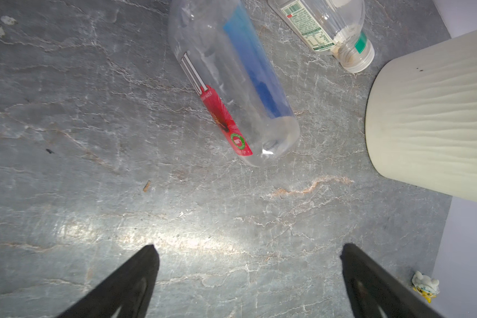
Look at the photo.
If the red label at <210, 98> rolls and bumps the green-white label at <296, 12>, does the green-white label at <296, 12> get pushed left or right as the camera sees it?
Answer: Right.
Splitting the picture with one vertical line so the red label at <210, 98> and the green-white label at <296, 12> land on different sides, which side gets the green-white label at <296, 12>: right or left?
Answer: Right.
